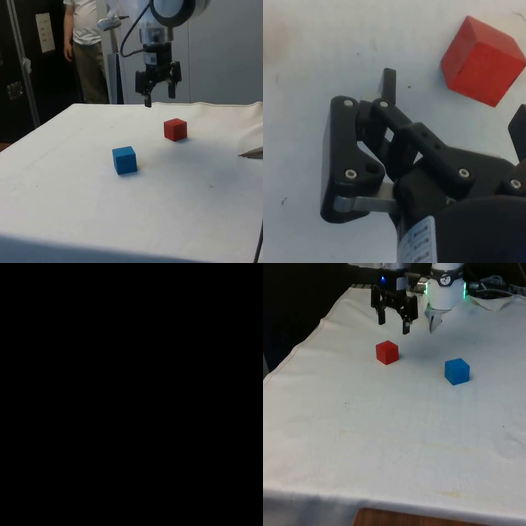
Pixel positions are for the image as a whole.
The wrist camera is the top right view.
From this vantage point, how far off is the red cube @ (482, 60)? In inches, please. approx. 11.9 inches
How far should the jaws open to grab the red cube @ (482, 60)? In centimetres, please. approx. 6.7 centimetres
